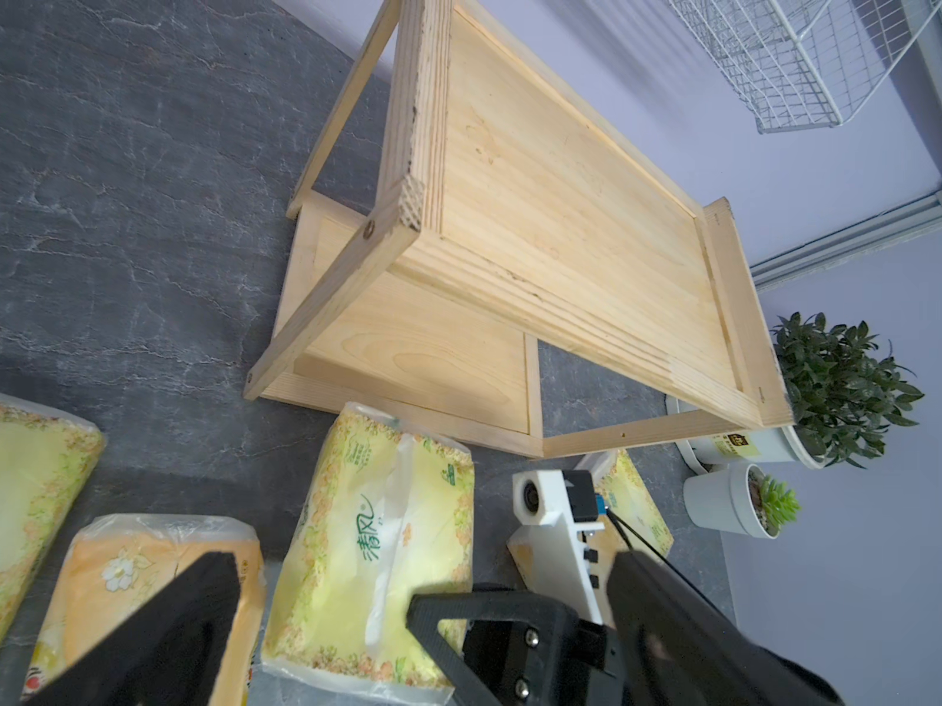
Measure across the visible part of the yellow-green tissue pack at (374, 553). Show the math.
Physical size: about 10.1 cm
Edges: (294, 536), (471, 575)
Size in the image = sqrt((471 - 294)^2 + (575 - 536)^2) = 181 px
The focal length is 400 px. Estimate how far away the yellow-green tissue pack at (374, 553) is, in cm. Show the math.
Depth = focal length * physical size / size in the image = 400 * 10.1 / 181 = 22.3 cm
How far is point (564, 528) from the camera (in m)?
0.234
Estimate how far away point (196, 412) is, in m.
0.278
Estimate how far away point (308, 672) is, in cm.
17.7
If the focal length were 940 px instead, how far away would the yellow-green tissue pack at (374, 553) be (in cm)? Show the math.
Depth = focal length * physical size / size in the image = 940 * 10.1 / 181 = 52.5 cm
